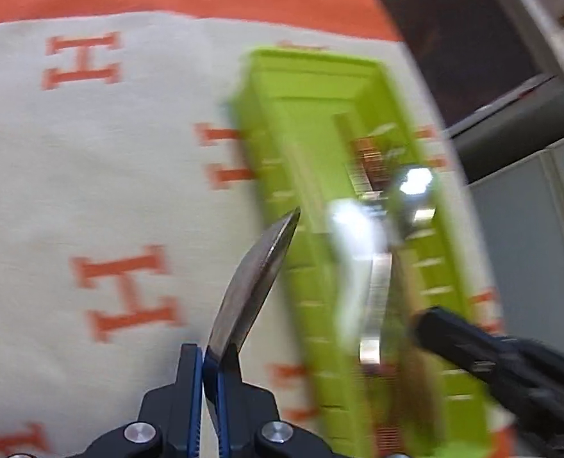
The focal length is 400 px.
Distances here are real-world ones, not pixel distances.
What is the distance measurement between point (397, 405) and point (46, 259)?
9.25 inches

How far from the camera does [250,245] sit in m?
0.23

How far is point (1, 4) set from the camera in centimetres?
19.1

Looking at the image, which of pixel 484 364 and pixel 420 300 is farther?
pixel 420 300

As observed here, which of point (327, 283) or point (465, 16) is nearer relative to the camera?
point (327, 283)

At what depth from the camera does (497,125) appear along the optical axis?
2.002 feet

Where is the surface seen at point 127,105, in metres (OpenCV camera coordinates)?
(-0.090, -0.076, 0.216)

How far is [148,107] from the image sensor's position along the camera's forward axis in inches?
8.73

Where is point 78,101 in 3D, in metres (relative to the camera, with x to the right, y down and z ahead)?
(-0.116, -0.077, 0.201)

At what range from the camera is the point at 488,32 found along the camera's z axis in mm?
575

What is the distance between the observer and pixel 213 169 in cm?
23.0

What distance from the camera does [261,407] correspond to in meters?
0.09

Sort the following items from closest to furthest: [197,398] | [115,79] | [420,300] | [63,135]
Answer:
[197,398] < [63,135] < [115,79] < [420,300]

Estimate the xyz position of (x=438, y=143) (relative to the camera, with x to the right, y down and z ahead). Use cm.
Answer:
(14.7, -7.8, 34.0)

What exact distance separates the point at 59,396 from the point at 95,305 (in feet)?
0.17

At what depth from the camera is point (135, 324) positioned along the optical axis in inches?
7.25

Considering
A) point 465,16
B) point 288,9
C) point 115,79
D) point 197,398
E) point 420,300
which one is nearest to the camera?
point 197,398

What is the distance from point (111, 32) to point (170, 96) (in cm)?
6.6

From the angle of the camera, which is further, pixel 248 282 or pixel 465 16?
pixel 465 16

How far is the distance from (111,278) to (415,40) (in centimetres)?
76.1

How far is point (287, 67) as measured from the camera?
0.24 metres

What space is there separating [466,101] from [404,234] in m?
0.54

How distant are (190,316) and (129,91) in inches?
5.51
